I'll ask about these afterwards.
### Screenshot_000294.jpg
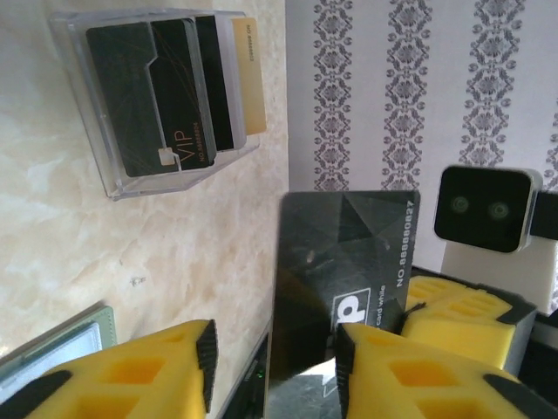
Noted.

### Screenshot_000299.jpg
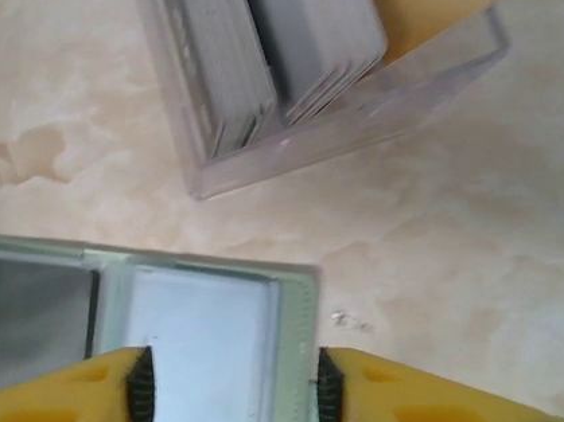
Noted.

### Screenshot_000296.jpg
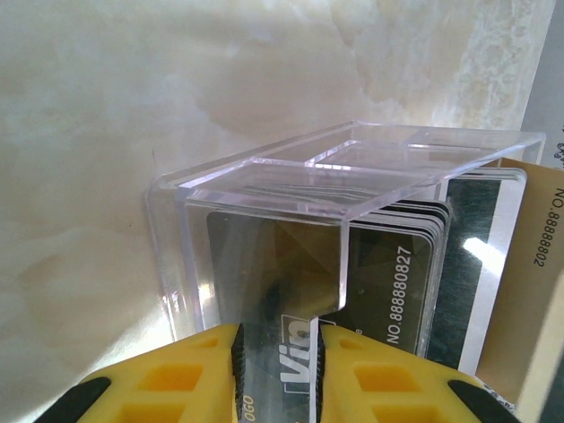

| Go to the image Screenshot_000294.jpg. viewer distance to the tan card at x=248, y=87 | 26 cm |
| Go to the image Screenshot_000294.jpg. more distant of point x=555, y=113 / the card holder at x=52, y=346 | point x=555, y=113 |
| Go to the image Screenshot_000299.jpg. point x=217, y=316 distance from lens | 21 cm |
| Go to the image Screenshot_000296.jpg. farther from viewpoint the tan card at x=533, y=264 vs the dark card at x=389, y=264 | the tan card |
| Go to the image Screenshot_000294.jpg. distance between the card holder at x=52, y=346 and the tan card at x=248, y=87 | 21 cm |
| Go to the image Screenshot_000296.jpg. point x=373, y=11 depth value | 14 cm |
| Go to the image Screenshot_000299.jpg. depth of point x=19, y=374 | 23 cm |
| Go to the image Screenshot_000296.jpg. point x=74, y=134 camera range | 7 cm |
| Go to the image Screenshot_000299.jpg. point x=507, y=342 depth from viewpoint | 20 cm |
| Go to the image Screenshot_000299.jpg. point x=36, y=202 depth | 24 cm |
